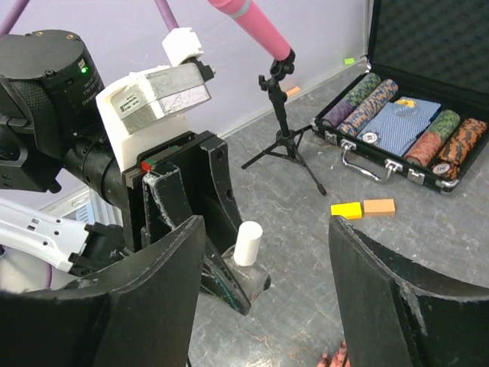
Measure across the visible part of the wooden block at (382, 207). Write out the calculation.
Actual size ≈ 5.0 cm
Edges: (364, 207), (394, 207)
Size in the image = 394 - 364 = 30 px
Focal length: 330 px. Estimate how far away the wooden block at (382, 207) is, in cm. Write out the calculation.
Depth = focal length × actual size / size in the image = 330 × 5.0 / 30 = 55.0 cm
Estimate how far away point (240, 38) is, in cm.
72.1
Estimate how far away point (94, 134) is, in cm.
24.7
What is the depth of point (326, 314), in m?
0.48
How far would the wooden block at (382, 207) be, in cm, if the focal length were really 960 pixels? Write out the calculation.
Depth = focal length × actual size / size in the image = 960 × 5.0 / 30 = 160.0 cm
